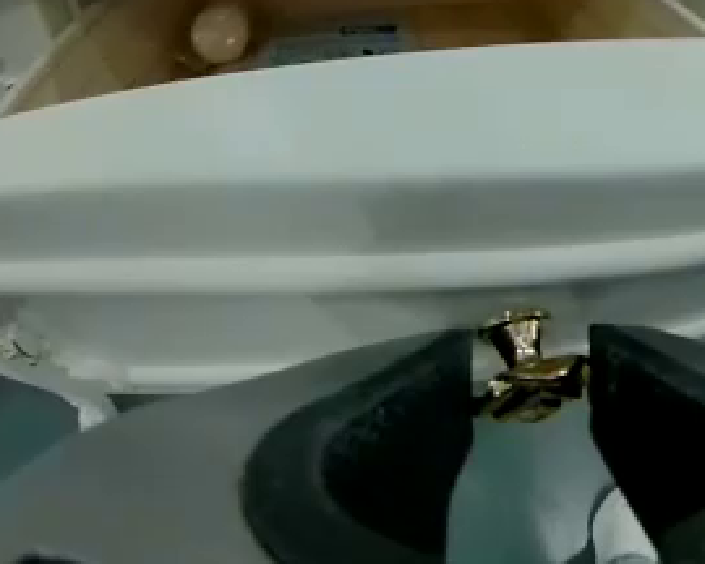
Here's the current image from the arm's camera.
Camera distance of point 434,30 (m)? It's about 0.244 m away.
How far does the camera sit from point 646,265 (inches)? It's roughly 2.9 in from the lens.
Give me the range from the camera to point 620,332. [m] 0.078 m or so.
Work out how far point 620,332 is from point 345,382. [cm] Roughly 5.9 cm.
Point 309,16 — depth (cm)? Looks like 27.1 cm.
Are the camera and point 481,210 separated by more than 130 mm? no
